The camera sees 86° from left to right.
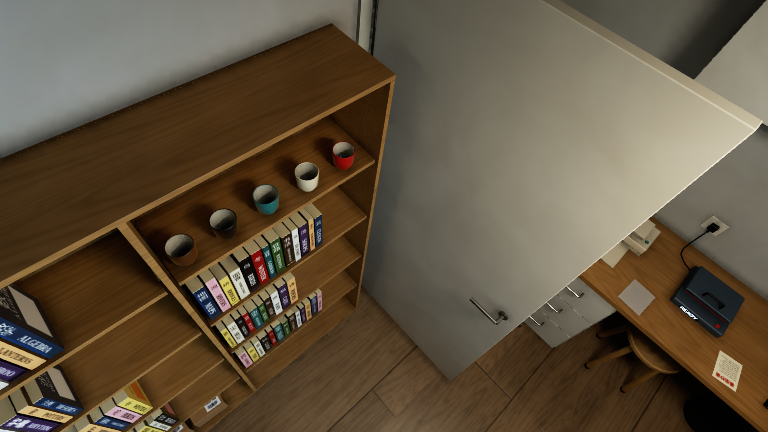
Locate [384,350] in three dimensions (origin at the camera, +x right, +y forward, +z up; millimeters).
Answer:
(3, 2400, -785)

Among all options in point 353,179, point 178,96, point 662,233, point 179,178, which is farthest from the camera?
point 662,233

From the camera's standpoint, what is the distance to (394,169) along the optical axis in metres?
1.56

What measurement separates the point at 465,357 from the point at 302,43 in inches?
62.56

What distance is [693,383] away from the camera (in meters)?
2.50

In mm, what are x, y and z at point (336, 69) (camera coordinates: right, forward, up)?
(-119, 1031, 367)

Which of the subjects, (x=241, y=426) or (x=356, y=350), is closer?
(x=241, y=426)

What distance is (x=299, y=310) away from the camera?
1.88 m

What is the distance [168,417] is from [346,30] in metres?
1.59

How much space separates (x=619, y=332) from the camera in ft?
7.92

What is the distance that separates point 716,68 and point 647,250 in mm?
947

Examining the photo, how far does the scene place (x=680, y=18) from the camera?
1645mm

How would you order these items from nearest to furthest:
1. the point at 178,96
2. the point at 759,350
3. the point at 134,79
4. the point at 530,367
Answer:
1. the point at 134,79
2. the point at 178,96
3. the point at 759,350
4. the point at 530,367

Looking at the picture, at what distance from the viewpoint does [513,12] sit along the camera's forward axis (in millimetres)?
865

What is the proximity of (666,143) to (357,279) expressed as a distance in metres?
1.57

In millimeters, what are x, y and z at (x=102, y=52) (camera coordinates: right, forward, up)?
(-535, 783, 311)

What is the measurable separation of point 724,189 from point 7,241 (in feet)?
8.12

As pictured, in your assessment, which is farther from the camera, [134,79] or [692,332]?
[692,332]

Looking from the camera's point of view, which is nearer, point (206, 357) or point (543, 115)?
point (543, 115)

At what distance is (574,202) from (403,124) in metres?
0.60

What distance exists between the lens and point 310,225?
4.431 feet

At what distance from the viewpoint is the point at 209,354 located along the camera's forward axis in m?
1.58

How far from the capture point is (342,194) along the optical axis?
1.65 metres
